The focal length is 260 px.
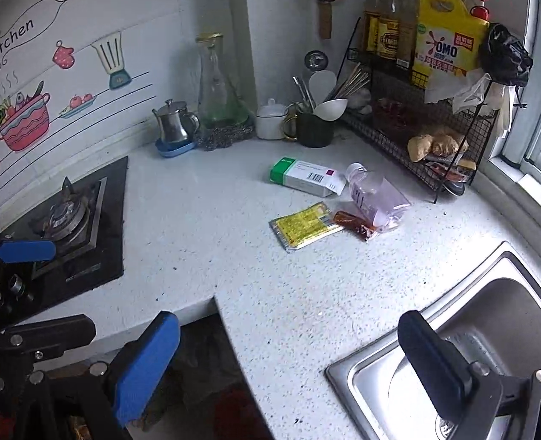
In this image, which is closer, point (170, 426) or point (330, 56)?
point (330, 56)

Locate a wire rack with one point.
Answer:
[424,135]

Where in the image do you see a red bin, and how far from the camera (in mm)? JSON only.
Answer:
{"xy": [240, 412], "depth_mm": 735}

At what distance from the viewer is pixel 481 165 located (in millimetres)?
396

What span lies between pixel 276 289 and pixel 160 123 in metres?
0.484

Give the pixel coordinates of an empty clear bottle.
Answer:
(375, 196)

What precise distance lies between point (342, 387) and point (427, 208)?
1.099 feet

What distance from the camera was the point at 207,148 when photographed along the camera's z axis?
583 mm

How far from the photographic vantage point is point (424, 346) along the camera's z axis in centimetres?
7.1

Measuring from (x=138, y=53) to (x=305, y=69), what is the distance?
1.399 ft

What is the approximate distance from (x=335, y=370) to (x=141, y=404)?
232 mm

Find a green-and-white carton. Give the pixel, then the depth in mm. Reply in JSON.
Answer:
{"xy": [307, 176], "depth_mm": 442}

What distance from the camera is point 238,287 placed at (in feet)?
1.088

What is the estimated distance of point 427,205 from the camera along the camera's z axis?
0.403 meters

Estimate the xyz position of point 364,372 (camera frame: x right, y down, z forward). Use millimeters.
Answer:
(101, 167, 233)

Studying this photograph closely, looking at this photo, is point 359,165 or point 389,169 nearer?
point 359,165

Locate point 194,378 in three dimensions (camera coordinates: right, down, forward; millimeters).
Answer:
(-291, 570, 785)

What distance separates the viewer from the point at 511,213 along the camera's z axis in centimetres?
34.3

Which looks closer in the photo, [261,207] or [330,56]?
[261,207]

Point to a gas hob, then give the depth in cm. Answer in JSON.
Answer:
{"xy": [70, 220], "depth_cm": 42.0}

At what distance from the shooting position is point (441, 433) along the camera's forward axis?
6.65 inches

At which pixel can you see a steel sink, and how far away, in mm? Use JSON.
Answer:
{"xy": [501, 339], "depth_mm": 221}

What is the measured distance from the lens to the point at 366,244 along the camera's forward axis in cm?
35.9
